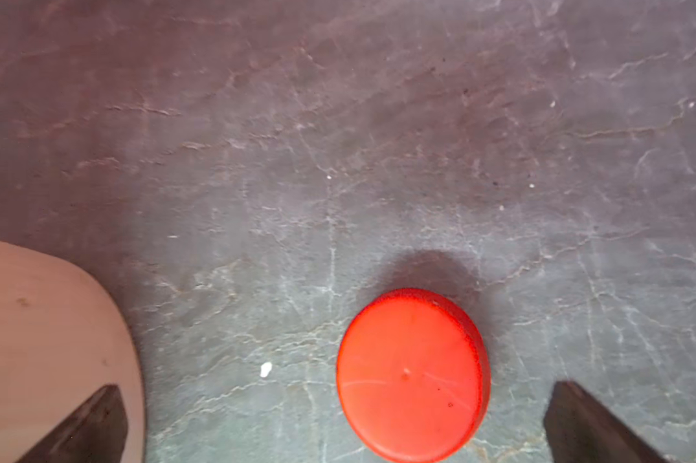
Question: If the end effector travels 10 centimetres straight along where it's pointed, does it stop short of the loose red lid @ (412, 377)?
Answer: nope

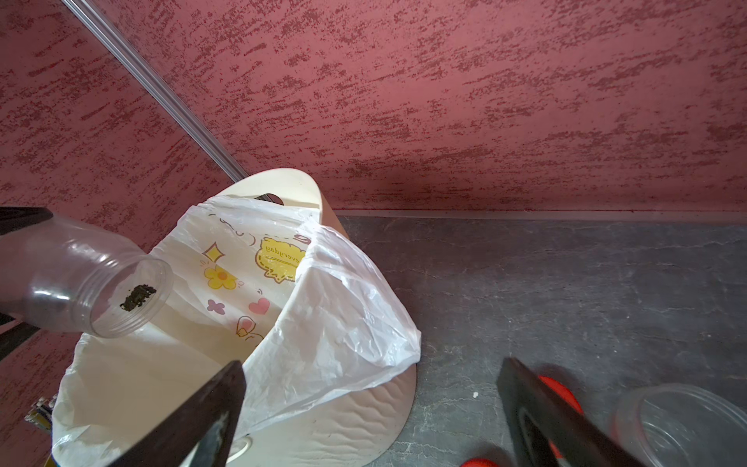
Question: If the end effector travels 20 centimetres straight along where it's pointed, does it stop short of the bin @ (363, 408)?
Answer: nope

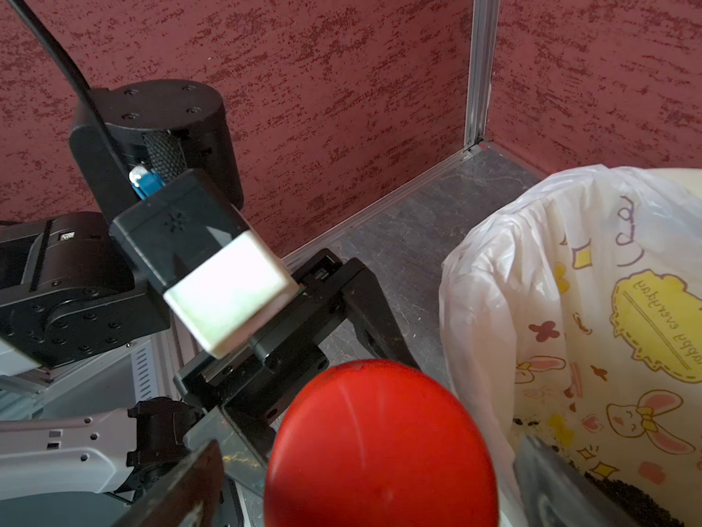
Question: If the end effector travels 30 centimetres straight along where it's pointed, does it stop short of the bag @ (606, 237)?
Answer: nope

